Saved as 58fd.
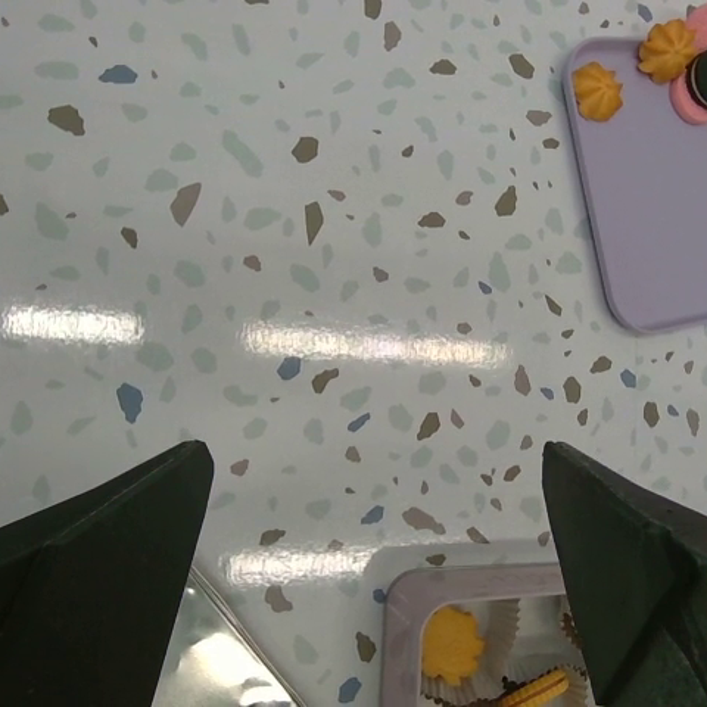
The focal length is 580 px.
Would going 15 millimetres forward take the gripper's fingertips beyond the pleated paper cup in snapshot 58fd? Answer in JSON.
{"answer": false}
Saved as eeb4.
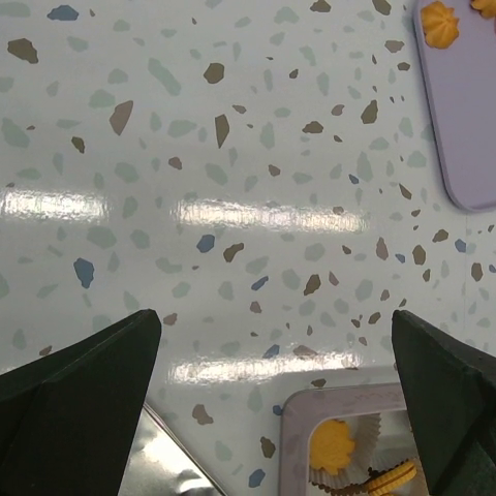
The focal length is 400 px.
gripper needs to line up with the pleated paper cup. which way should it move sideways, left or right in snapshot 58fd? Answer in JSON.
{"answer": "right"}
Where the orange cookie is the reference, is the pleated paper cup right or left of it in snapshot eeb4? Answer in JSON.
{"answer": "left"}
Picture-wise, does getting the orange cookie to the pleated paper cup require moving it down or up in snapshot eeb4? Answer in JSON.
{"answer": "down"}
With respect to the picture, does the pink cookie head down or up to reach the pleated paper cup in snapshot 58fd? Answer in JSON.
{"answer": "down"}
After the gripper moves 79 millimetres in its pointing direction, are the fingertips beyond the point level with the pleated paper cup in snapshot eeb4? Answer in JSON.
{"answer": true}
